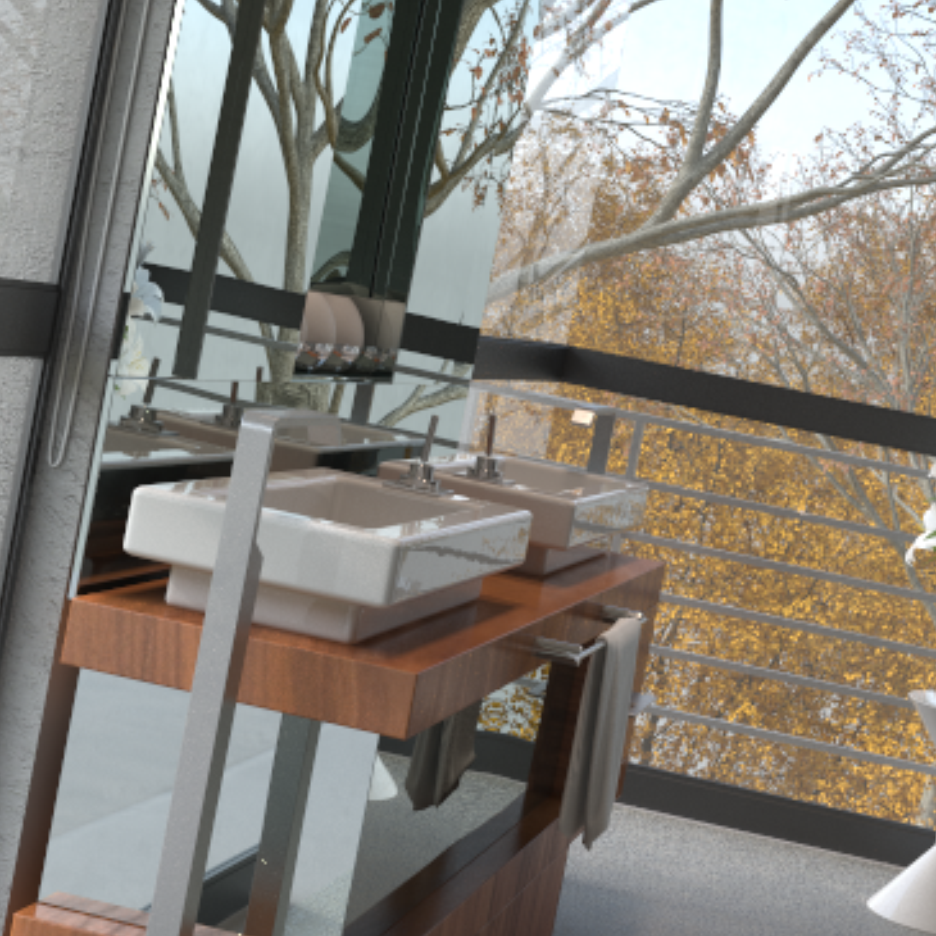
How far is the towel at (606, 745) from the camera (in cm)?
373.5
